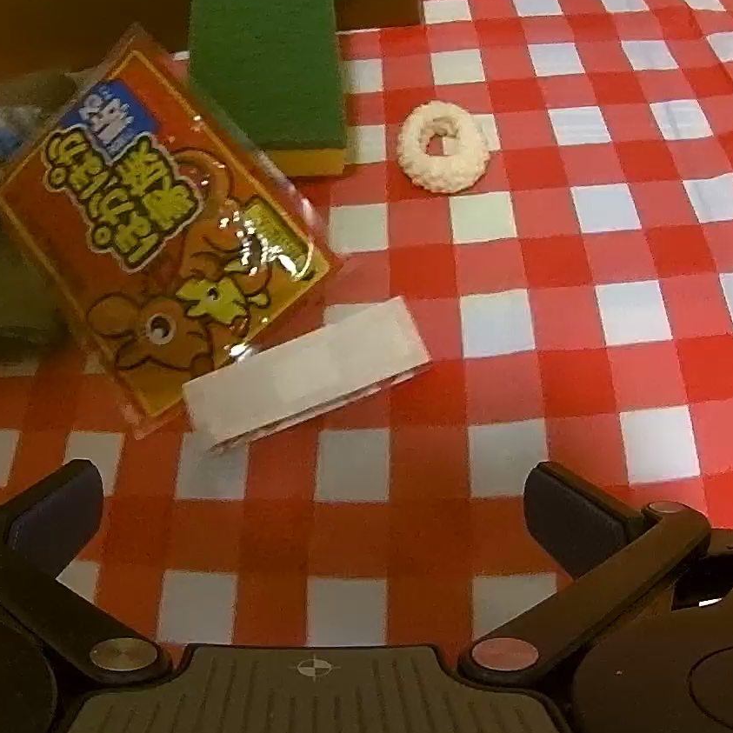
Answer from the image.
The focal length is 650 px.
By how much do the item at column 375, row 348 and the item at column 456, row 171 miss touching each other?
2.6 in.

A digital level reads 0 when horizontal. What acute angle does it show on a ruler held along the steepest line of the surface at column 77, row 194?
29 deg.

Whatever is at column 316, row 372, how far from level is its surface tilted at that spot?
4 deg.

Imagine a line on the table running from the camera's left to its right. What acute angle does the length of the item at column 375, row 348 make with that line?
20 deg.

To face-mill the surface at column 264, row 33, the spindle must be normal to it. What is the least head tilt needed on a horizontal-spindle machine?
69 deg.

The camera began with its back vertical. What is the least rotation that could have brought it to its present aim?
62 deg.

